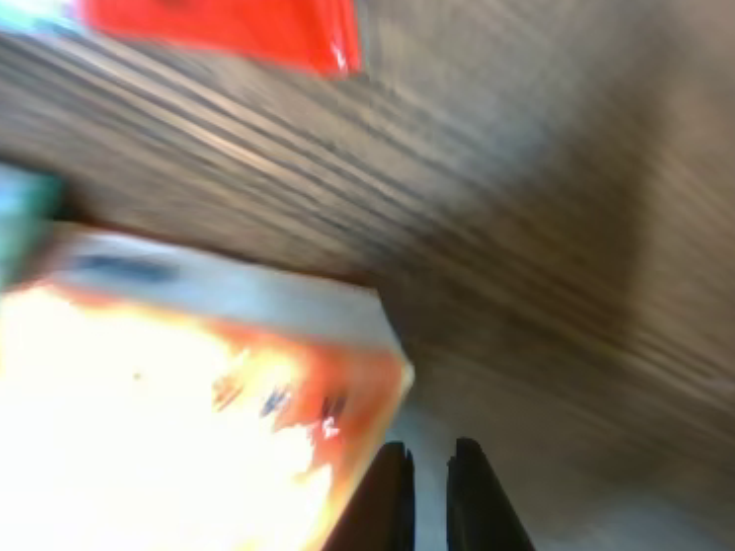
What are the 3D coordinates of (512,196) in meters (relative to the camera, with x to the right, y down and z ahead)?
(0.027, -0.015, 0.117)

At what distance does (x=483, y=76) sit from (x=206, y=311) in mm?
57

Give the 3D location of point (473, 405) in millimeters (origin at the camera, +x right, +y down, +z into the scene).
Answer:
(24, 29, 142)

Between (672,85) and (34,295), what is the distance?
10.7 centimetres

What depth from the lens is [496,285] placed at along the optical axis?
0.415 ft

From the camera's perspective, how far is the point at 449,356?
0.437 ft

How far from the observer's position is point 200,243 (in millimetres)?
110

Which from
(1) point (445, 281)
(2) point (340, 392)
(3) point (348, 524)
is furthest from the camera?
(1) point (445, 281)

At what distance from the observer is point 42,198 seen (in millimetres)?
94

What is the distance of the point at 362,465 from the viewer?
0.10 meters

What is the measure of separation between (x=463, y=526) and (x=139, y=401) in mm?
45

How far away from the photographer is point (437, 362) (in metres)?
0.13

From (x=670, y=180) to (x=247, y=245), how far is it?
0.08 m

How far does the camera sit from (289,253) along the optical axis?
0.374ft

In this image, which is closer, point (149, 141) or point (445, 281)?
point (149, 141)

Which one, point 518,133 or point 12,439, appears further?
point 518,133

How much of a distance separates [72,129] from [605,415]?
5.07 inches

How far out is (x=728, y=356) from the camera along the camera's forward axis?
5.99 inches

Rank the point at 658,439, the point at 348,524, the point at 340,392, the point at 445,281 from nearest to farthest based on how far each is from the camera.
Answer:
the point at 348,524 → the point at 340,392 → the point at 445,281 → the point at 658,439

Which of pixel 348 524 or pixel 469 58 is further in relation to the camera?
pixel 469 58

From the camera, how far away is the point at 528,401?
14.5 cm

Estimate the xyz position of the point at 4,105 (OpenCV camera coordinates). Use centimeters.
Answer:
(-5.0, -2.4, 9.4)

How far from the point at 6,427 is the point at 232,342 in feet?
0.10
